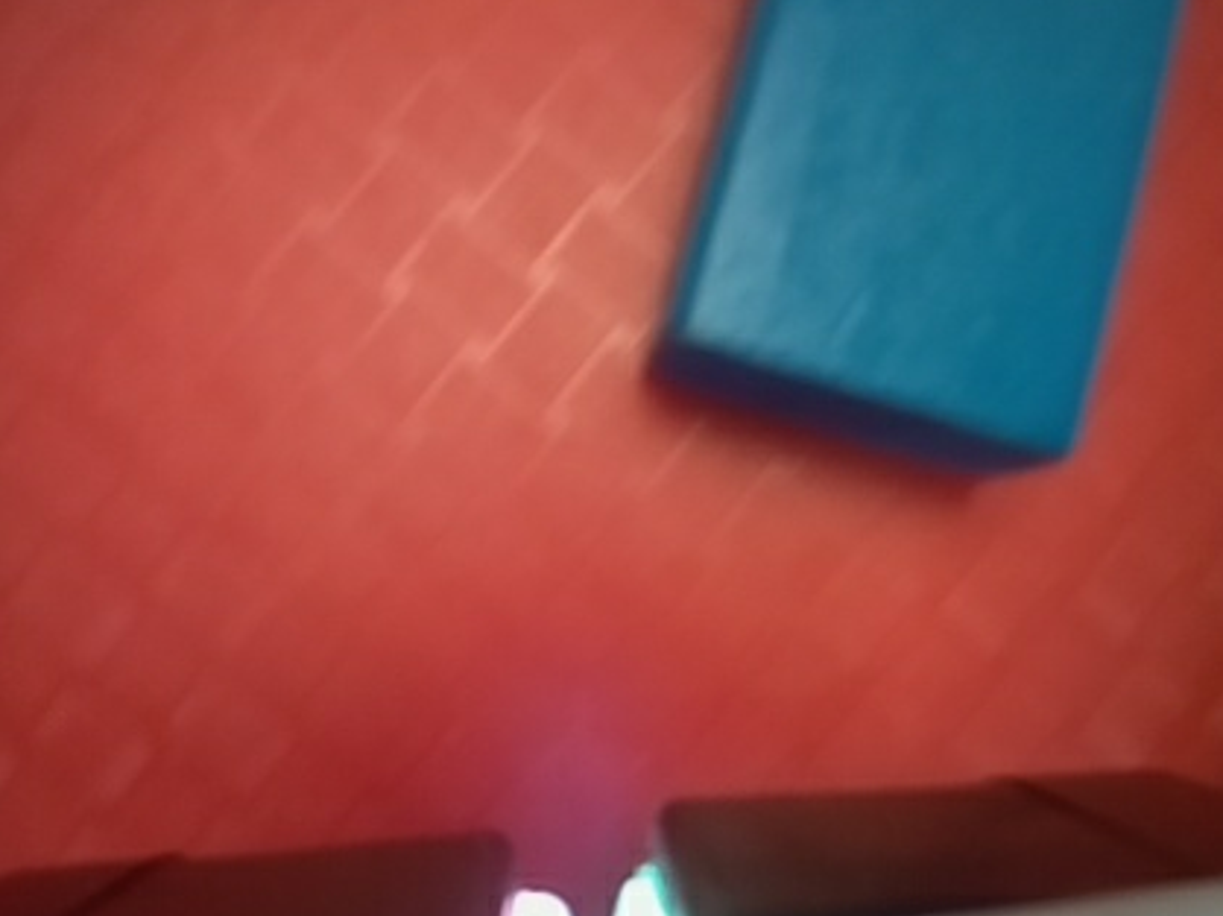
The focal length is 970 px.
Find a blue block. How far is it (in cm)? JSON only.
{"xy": [908, 232], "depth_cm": 6.6}
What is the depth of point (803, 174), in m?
0.07
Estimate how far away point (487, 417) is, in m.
0.08
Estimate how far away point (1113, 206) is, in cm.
6.6
